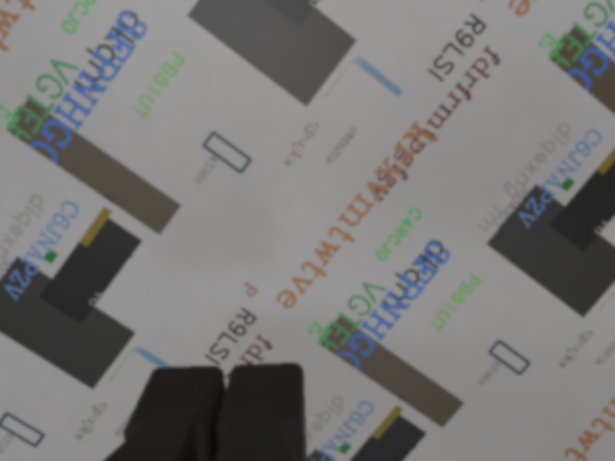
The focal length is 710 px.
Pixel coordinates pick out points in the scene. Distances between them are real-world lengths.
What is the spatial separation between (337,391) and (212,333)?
29 millimetres

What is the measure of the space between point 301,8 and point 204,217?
0.044 meters

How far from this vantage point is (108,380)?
151mm

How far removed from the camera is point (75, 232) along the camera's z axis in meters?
0.143

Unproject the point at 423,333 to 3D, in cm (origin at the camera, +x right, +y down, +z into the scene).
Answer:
(2.4, 2.2, 15.0)

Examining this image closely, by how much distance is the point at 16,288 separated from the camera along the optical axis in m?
0.146

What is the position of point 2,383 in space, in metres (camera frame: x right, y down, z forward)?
(-0.062, 0.031, 0.151)

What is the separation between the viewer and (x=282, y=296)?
0.147 m

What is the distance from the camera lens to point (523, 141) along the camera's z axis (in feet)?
0.457

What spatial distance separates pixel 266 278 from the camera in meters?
0.146

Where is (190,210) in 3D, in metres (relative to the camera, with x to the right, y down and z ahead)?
(-0.023, -0.004, 0.142)

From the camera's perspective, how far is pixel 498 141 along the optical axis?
0.456 ft

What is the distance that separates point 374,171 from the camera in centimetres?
14.0

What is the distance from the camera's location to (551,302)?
0.149 metres
